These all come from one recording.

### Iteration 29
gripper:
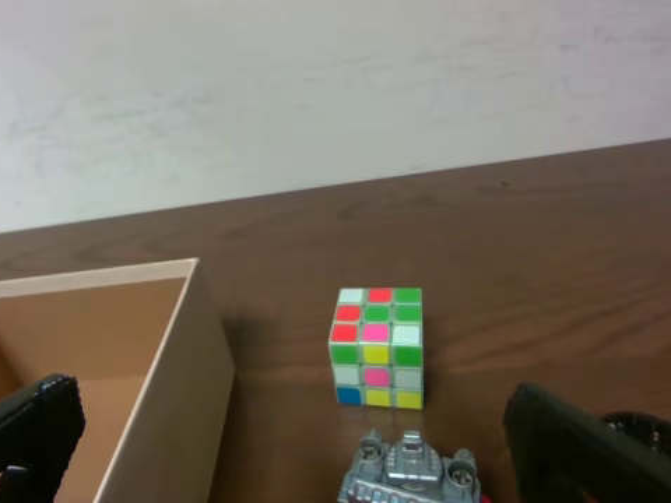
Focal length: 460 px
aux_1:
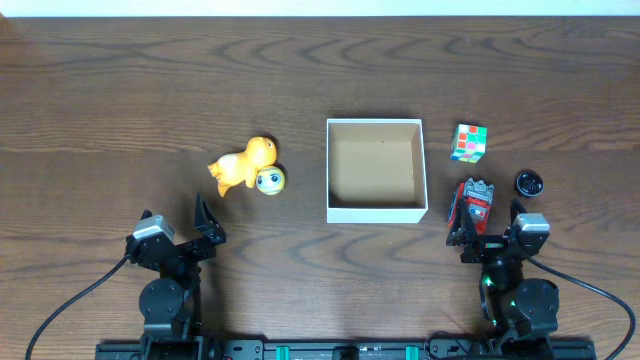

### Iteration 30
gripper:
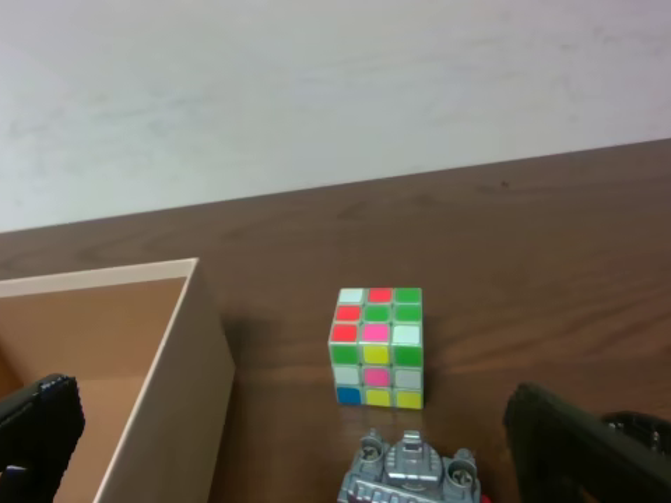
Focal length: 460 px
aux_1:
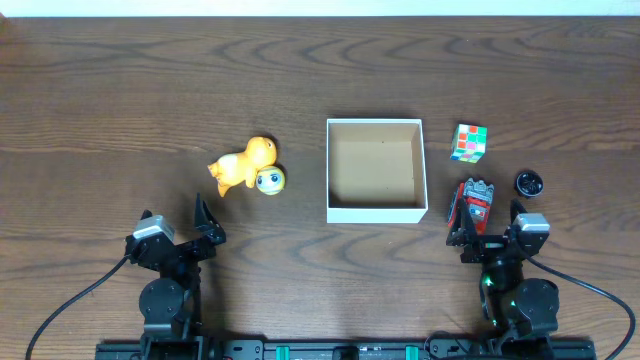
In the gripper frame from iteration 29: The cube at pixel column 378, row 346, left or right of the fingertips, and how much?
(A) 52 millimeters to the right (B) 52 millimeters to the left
A
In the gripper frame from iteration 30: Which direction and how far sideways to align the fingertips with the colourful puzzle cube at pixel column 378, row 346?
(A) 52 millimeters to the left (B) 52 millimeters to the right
B
